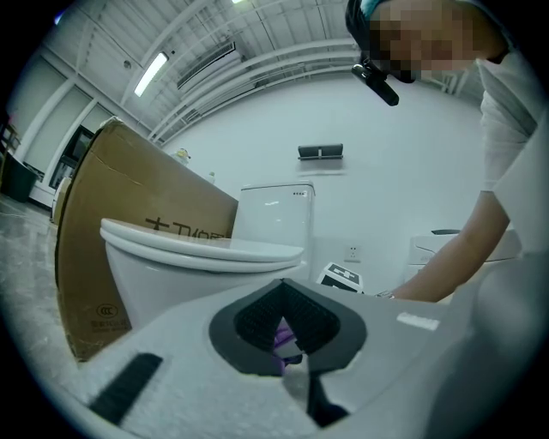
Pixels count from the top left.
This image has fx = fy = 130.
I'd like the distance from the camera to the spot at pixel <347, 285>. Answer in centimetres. ~15 cm
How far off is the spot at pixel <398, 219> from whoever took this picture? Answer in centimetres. ~56 cm
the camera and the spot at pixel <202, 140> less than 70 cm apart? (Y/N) N
